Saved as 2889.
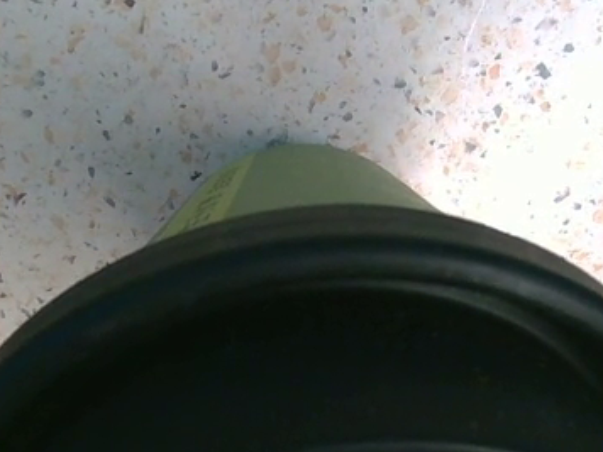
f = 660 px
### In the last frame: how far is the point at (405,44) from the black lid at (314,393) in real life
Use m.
0.117 m.

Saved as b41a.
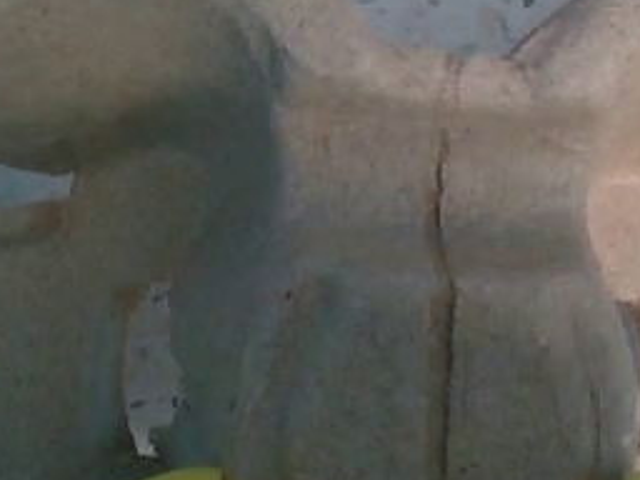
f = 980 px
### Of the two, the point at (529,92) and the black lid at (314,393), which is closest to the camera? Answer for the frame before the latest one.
The black lid at (314,393).

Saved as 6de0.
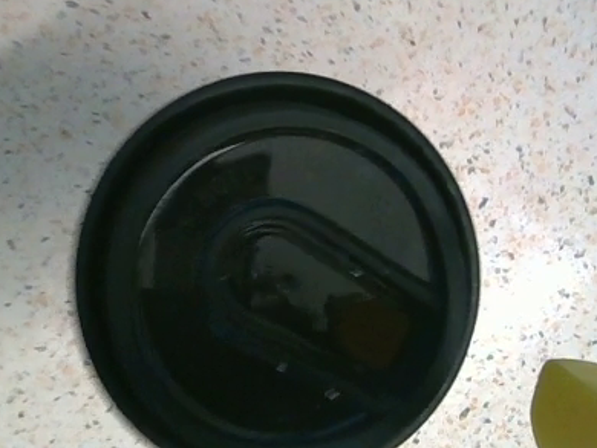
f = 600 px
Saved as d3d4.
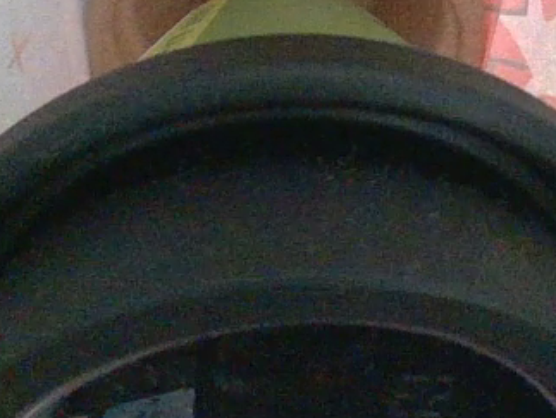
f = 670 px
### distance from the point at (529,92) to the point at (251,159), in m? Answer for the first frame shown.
0.068 m.

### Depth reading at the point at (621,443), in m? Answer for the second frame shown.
0.087 m.

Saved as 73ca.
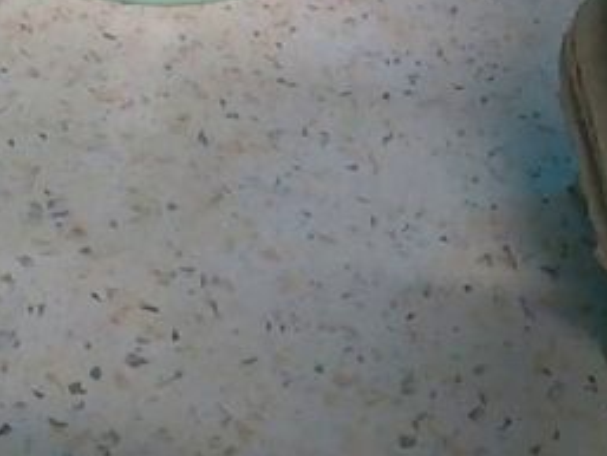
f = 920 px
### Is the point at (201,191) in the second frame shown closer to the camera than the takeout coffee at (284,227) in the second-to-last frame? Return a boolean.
False

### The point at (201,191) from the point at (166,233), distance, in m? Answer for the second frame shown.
0.007 m.

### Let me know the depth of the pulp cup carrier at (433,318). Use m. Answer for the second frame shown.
0.084 m.

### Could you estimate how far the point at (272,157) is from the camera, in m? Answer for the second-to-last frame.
0.063 m.

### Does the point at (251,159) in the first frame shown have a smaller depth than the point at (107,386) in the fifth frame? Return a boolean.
True

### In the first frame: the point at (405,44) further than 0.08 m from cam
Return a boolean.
True

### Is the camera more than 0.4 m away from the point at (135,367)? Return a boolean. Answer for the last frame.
False

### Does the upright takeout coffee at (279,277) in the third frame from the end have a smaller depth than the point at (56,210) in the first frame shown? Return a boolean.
True

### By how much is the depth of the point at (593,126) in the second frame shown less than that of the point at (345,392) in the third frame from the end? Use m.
0.033 m.

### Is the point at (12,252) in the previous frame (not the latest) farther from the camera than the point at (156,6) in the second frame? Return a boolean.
False

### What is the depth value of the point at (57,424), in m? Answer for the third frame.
0.228 m.

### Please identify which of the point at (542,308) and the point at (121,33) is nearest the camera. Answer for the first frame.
The point at (542,308).

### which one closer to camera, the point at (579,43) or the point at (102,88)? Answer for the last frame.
The point at (579,43).

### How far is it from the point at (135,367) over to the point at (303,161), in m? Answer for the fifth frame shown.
0.064 m.

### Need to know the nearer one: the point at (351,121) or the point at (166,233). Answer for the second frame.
The point at (351,121).

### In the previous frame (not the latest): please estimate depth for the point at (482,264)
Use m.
0.057 m.

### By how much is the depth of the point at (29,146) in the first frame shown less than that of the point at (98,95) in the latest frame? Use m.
0.051 m.

